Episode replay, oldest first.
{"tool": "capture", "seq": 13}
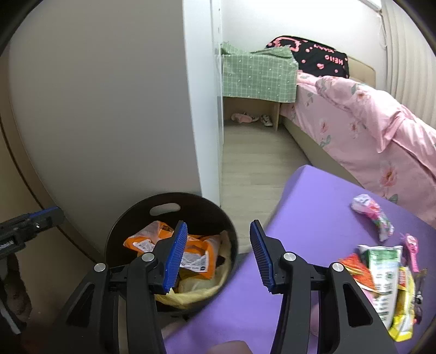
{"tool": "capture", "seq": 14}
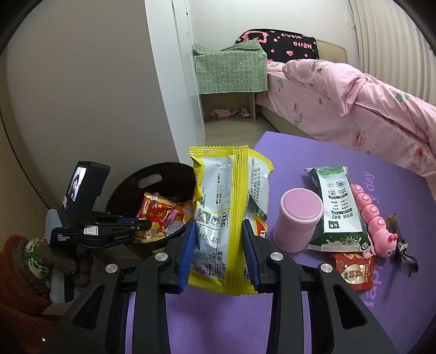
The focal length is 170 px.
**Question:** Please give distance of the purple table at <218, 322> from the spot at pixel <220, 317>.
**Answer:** approx. 0.6 cm

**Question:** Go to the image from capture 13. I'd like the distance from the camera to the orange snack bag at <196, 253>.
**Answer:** approx. 23.3 cm

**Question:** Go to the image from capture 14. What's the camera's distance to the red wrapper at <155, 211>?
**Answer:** approx. 29.1 cm

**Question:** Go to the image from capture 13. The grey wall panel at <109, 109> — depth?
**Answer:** approx. 19.3 cm

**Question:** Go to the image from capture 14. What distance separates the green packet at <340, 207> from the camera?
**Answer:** approx. 18.1 cm

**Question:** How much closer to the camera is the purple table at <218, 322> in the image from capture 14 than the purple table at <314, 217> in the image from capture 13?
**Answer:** 10.6 cm

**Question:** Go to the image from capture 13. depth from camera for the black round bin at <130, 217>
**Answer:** approx. 28.4 cm

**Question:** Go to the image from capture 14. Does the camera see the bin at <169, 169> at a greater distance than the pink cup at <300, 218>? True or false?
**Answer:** true

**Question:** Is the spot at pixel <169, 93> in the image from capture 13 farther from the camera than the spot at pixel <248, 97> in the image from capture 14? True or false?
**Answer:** false

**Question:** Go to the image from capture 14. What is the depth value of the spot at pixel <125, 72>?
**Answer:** approx. 22.9 cm

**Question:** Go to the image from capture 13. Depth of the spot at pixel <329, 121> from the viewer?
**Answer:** approx. 81.3 cm

